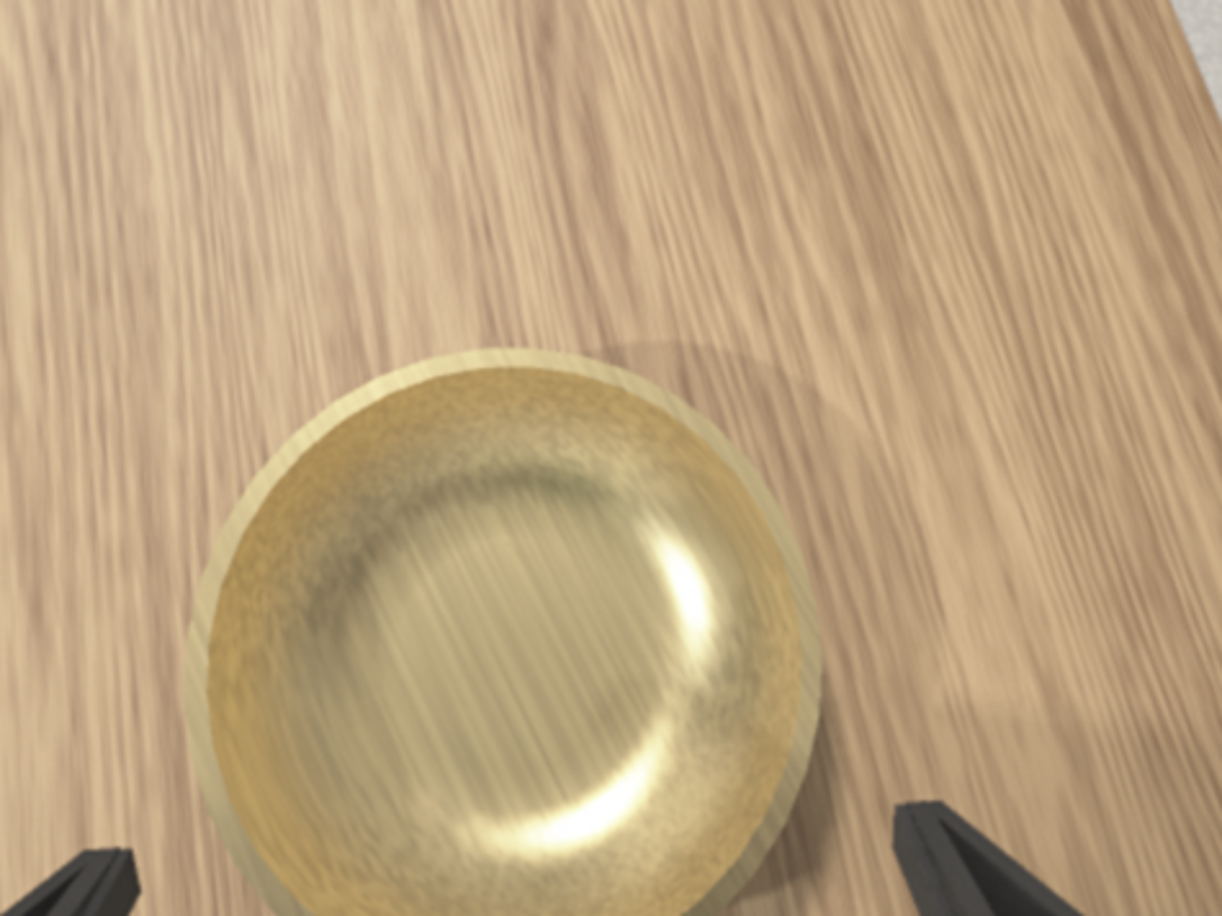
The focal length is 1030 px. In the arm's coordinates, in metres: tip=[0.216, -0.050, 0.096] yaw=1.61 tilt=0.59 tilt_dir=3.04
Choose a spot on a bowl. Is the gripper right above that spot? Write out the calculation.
Bowl: pixel (502, 675)
Where the gripper would land: (512, 799)
Gap right in the picture ≈ -0.001 m
Gap up in the picture ≈ 0.018 m
Picture right, in the arm's axes = (cos(yaw), sin(yaw)) = (cos(1.61), sin(1.61)) = (-0.039, 0.999)
Picture up, in the arm's axes = (-sin(yaw), cos(yaw)) = (-0.999, -0.039)
Move = gap right × picture right + gap up × picture up = -0.001 × (-0.039, 0.999) + 0.018 × (-0.999, -0.039) = (-0.018, -0.002) m
Goal = tip + move = (0.216, -0.050) + (-0.018, -0.002) = (0.198, -0.052) m
Distance to move = √((-0.018)² + (-0.002)²) = 0.018 m
Lined up (within 0.02 m)? 0.018 < 0.02, so yes
